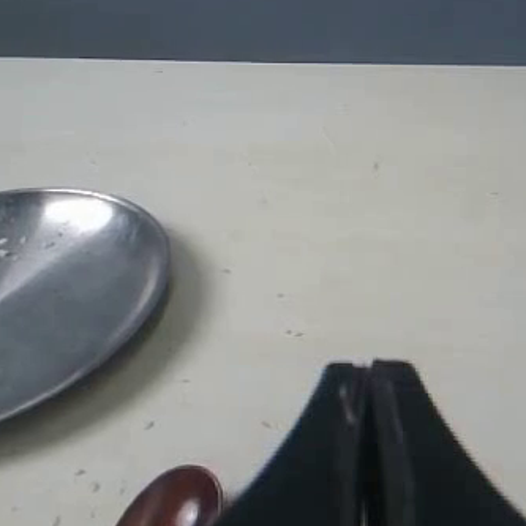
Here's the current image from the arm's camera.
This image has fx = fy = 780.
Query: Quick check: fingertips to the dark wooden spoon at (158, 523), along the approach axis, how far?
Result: 5.1 inches
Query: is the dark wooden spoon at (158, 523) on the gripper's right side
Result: no
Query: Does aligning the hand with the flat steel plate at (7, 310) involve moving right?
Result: no
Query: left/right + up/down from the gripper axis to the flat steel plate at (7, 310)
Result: 7.5 inches left; 4.8 inches down
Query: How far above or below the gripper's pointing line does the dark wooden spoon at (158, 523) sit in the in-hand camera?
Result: 5.4 inches down
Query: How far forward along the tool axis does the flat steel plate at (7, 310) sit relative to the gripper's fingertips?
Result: 10.6 inches
